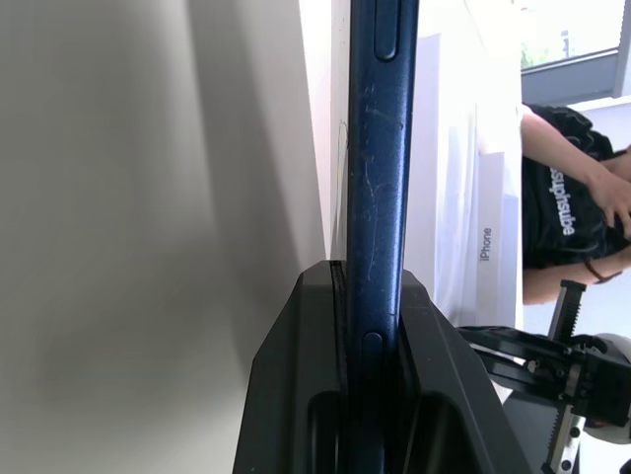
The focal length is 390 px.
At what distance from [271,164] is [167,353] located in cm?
7.0

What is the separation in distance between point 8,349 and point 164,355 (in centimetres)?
3.3

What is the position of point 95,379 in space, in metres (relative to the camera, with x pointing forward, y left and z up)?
(0.086, 0.050, -0.032)

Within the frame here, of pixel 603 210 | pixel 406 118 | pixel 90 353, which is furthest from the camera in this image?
pixel 603 210

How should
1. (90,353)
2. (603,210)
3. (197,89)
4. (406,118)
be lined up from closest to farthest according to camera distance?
1. (406,118)
2. (90,353)
3. (197,89)
4. (603,210)

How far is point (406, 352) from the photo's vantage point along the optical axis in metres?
0.066

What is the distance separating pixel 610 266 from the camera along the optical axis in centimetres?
93.7

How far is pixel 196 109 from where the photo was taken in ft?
0.362

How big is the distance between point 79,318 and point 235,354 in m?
0.047

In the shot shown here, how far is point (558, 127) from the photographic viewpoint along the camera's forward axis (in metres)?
0.938

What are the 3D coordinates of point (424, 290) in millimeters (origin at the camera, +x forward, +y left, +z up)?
(82, -23, -11)

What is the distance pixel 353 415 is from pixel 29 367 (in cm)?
6.6

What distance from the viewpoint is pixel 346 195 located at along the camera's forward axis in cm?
6.4

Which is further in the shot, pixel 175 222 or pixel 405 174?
pixel 175 222

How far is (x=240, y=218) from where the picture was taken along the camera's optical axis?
0.401 ft

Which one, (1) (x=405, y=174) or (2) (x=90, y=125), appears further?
(2) (x=90, y=125)

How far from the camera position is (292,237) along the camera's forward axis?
0.469 feet

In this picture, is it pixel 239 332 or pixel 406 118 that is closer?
pixel 406 118

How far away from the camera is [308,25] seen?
15.2 cm

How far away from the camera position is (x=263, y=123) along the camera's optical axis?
13.3cm

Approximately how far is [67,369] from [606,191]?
3.417 feet

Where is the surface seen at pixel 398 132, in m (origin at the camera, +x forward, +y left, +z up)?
(0.062, -0.013, 0.017)

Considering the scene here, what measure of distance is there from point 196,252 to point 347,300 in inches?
2.30
